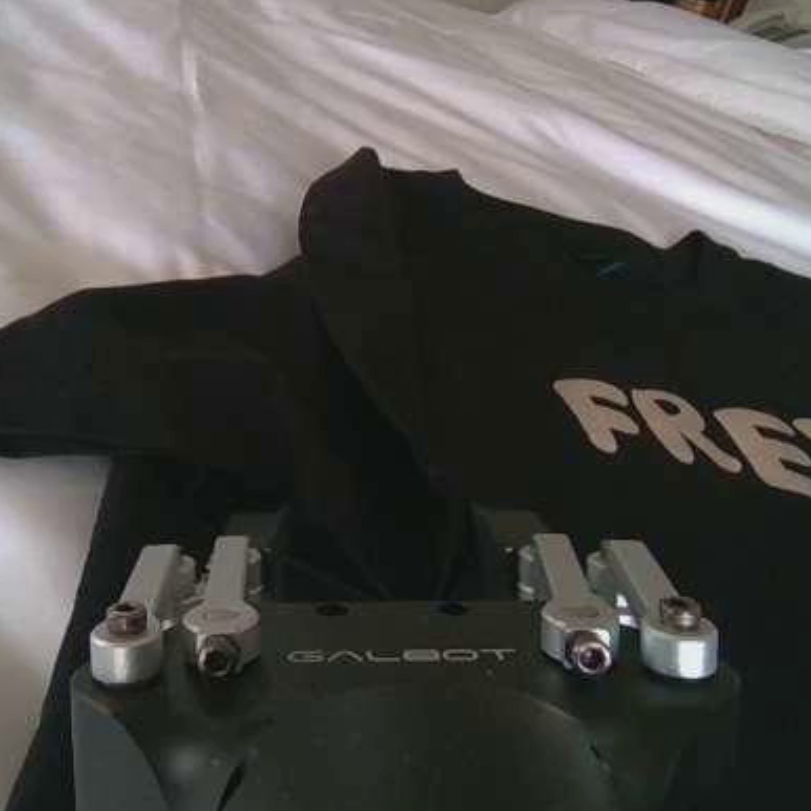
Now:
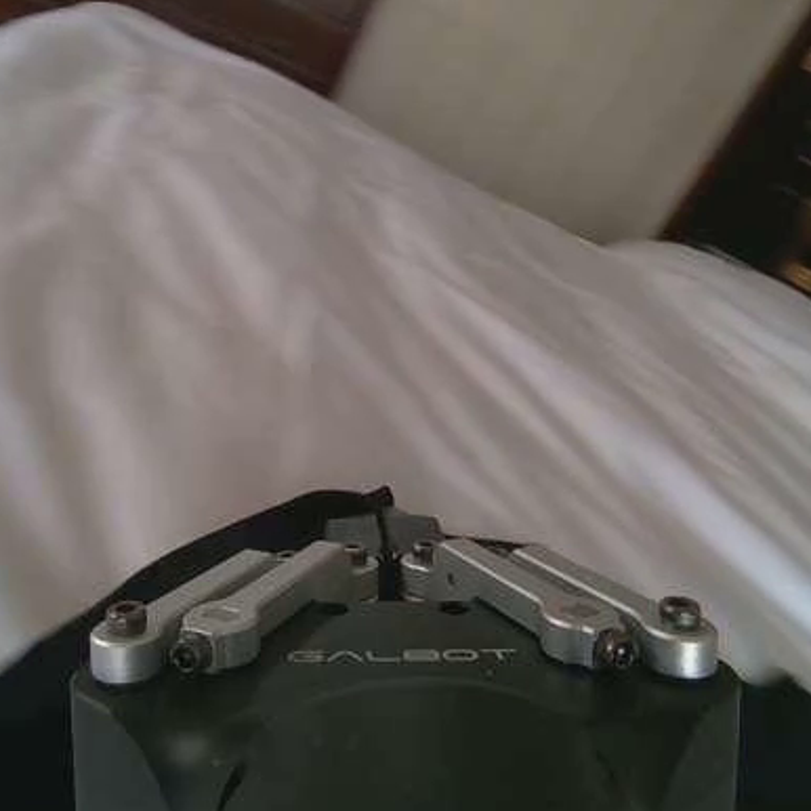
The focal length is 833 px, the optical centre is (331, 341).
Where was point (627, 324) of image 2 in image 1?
[518, 48]
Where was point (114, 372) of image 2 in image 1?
[16, 112]
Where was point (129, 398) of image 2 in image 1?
[36, 124]
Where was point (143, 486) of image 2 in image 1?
[67, 174]
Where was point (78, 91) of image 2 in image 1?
out of view
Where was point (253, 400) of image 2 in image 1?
[156, 116]
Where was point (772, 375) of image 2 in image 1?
[667, 69]
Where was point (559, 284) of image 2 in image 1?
[447, 31]
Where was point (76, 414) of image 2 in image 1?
out of view
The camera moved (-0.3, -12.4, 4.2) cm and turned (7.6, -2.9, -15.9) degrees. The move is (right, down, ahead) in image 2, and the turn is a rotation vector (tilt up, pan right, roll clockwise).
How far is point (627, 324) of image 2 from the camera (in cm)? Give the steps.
Same point in image 1: (518, 48)
Lens distortion: small
Without the rotation = (518, 48) rotated by (-7.6, 2.9, 15.9) degrees = (613, 229)
Disparity in y = 229 - 324 = -95 px
Pixels from centre = 229 - 341 = -112 px
Depth = (focal length * move down - pixels from centre * move ahead) / disparity = (833 * (-12.4) - (-112) * 4.2) / (-95) = (-10329.2 - (-470.4)) / (-95) = -9858.8 / (-95) = 103.8 cm
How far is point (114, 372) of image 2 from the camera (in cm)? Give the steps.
Same point in image 1: (16, 112)
Lens distortion: small
Without the rotation = (16, 112) rotated by (-7.6, 2.9, 15.9) degrees = (128, 161)
Disparity in y = 161 - 372 = -211 px
Pixels from centre = 161 - 341 = -180 px
Depth = (focal length * move down - pixels from centre * move ahead) / disparity = (833 * (-12.4) - (-180) * 4.2) / (-211) = (-10329.2 - (-756)) / (-211) = -9573.2 / (-211) = 45.4 cm
